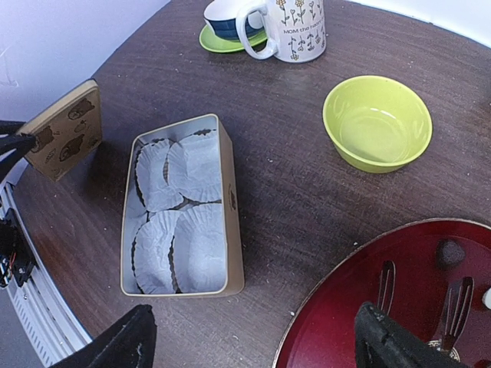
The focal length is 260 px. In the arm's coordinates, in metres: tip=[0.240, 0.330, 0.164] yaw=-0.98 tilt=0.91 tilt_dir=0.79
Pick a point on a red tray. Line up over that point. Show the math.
Red tray: pixel (319, 336)
Going straight down, the gripper lands at: (294, 311)
Offset right in the picture ≈ 0.023 m
Offset up in the picture ≈ -0.027 m
Picture right, in the arm's axes = (cos(yaw), sin(yaw)) = (cos(-0.98), sin(-0.98)) = (0.557, -0.830)
Picture up, in the arm's axes = (-sin(yaw), cos(yaw)) = (0.830, 0.557)
Move = offset right · picture right + offset up · picture up = 0.023 · (0.557, -0.830) + (-0.027) · (0.830, 0.557) = (-0.010, -0.034) m
New position = tip + move = (0.240, 0.330) + (-0.010, -0.034) = (0.230, 0.296) m
Distance to move = √((-0.010)² + (-0.034)²) = 0.035 m
Lined up already (within 0.02 m)? 0.035 ≥ 0.02, so no
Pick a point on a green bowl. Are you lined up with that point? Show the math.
Green bowl: pixel (377, 122)
Going straight down, the gripper lands at: (294, 311)
Offset right in the picture ≈ 0.116 m
Offset up in the picture ≈ 0.189 m
Picture right, in the arm's axes = (cos(yaw), sin(yaw)) = (cos(-0.98), sin(-0.98)) = (0.557, -0.830)
Picture up, in the arm's axes = (-sin(yaw), cos(yaw)) = (0.830, 0.557)
Move = offset right · picture right + offset up · picture up = 0.116 · (0.557, -0.830) + 0.189 · (0.830, 0.557) = (0.221, 0.009) m
New position = tip + move = (0.240, 0.330) + (0.221, 0.009) = (0.461, 0.339) m
Distance to move = √(0.221² + 0.009²) = 0.221 m
Lined up (within 0.02 m)? 0.221 ≥ 0.02, so no
